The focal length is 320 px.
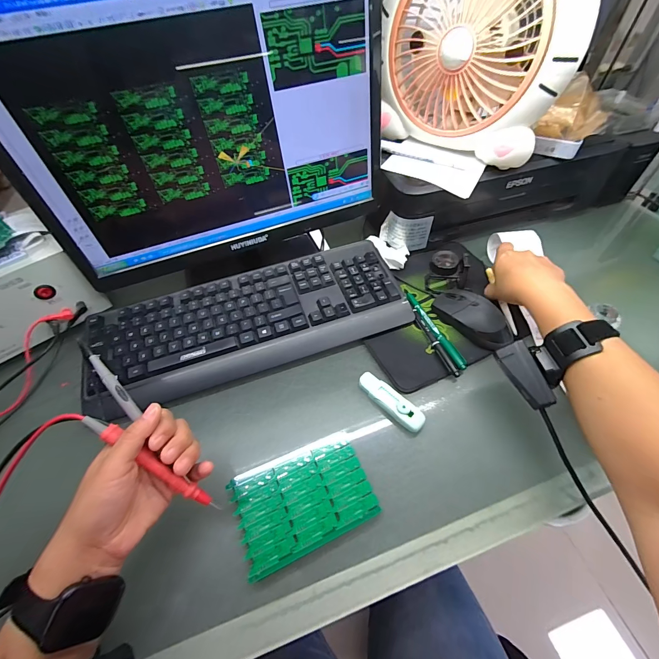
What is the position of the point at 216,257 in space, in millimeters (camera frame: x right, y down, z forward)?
(-193, -123, 533)

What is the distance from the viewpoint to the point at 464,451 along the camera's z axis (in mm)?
354

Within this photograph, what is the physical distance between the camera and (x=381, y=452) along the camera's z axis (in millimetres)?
355

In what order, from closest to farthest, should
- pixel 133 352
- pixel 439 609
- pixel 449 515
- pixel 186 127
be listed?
1. pixel 449 515
2. pixel 186 127
3. pixel 133 352
4. pixel 439 609

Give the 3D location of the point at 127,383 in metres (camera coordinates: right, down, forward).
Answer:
(-0.255, 0.068, 0.396)

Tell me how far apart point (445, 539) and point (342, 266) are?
35.5 cm

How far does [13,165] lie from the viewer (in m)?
0.32

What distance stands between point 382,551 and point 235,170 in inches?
18.13

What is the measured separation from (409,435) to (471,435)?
0.07 metres

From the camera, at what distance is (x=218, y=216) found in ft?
2.65

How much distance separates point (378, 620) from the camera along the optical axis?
19.64 inches

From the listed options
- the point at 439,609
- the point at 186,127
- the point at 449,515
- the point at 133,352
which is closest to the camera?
the point at 449,515

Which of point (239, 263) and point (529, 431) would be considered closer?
point (529, 431)

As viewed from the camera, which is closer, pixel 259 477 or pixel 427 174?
pixel 259 477

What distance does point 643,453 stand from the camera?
0.24 metres

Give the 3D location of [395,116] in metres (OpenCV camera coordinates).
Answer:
(0.105, -0.340, 0.504)

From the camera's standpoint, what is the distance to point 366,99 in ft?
1.35

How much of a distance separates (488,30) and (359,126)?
0.637 feet

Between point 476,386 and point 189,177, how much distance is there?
0.44m

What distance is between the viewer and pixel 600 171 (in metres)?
0.54

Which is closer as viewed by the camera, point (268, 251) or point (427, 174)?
point (427, 174)

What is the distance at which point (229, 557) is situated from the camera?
0.30 metres

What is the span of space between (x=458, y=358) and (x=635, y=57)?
1.75 meters
